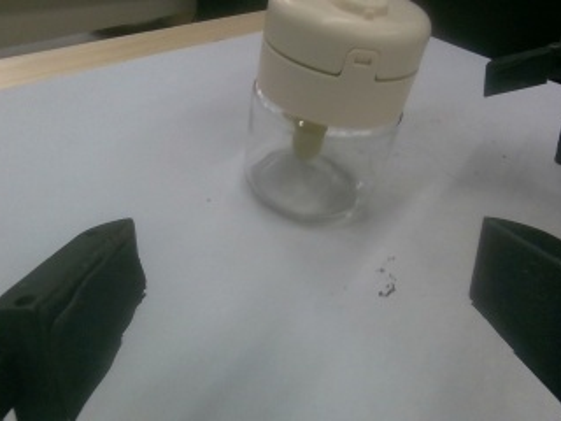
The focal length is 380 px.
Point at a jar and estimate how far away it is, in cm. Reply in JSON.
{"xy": [340, 49], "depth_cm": 15.7}
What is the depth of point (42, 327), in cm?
5.7
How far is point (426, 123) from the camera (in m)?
0.342
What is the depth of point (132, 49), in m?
0.417
